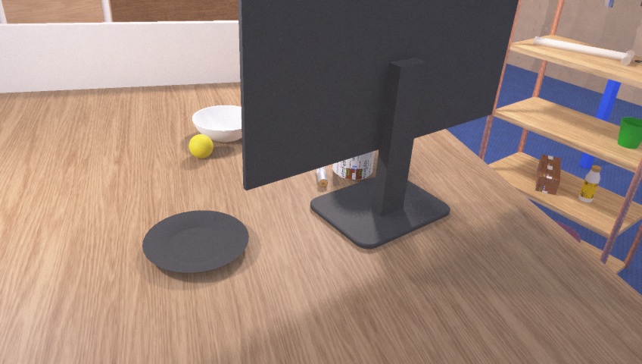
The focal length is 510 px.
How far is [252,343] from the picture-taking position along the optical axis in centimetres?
65.2

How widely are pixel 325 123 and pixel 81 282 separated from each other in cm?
42.0

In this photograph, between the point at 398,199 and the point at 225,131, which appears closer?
the point at 398,199

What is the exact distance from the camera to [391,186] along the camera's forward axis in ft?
2.888

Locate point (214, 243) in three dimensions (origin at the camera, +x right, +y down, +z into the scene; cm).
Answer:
(-17.0, 9.9, 81.8)

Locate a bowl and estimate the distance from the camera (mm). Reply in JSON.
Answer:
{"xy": [219, 121], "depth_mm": 1204}

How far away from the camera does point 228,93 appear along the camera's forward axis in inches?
55.35

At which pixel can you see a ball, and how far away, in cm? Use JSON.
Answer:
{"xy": [201, 145], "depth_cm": 104.3}

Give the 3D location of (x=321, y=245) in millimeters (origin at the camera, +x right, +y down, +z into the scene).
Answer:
(1, 103, 836)

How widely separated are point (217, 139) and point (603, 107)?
7.025 feet

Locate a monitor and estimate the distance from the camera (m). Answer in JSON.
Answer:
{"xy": [364, 95], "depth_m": 0.782}

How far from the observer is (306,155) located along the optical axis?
2.503ft

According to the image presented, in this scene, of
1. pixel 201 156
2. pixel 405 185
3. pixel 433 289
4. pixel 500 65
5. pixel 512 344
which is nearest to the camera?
pixel 512 344

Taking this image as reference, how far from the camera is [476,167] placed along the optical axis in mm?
1101

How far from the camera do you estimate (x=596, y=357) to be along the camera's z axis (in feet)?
2.168

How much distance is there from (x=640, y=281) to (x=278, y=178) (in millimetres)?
1726

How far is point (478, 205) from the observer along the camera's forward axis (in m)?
0.967

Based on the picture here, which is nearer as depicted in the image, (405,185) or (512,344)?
(512,344)

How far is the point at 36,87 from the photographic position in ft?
4.407

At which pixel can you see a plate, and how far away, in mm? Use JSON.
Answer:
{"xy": [195, 241], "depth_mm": 821}

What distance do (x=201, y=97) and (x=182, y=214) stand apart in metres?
0.584
